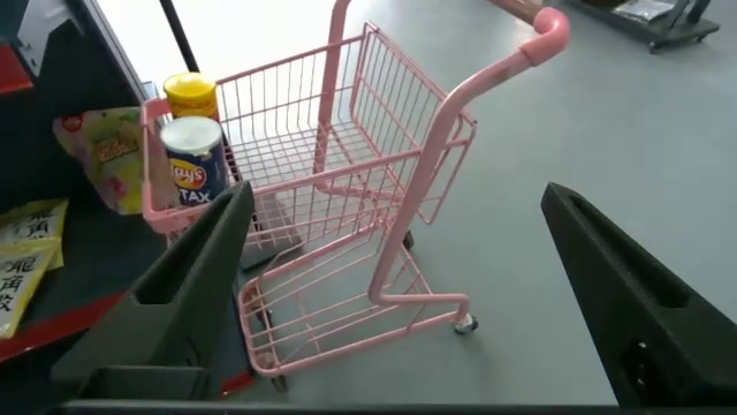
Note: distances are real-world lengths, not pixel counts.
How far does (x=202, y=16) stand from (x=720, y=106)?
3.237 m

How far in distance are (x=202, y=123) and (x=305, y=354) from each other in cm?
82.4

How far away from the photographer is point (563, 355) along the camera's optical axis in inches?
45.56

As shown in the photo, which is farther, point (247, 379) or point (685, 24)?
point (685, 24)

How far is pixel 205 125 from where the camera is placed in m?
0.470

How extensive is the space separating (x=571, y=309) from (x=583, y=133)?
98.5 cm

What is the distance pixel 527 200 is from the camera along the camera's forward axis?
1.551 metres

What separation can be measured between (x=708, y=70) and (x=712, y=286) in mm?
1700

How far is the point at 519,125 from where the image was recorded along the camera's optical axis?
6.069 feet

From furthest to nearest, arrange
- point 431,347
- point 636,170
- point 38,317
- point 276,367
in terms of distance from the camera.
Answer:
point 636,170
point 431,347
point 276,367
point 38,317

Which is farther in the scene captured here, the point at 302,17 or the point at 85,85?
the point at 302,17

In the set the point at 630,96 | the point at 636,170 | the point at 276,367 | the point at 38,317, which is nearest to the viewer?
the point at 38,317

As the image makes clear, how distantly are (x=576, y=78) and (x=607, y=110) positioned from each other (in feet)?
0.982

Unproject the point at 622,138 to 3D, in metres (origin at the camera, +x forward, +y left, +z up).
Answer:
(1.820, -1.244, 0.339)

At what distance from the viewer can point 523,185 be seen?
160.0 centimetres

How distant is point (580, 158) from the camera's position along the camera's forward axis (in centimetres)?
172.3

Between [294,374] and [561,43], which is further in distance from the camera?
[294,374]

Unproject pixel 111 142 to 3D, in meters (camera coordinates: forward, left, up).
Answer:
(0.710, 0.478, 0.125)

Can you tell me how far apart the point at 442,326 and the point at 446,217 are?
442mm

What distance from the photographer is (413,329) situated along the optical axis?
1056 millimetres

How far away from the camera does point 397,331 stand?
105.3cm

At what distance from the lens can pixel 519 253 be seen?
1.391 m

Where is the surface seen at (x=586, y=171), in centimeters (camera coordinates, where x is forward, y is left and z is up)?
(167.9, -98.6, 16.8)
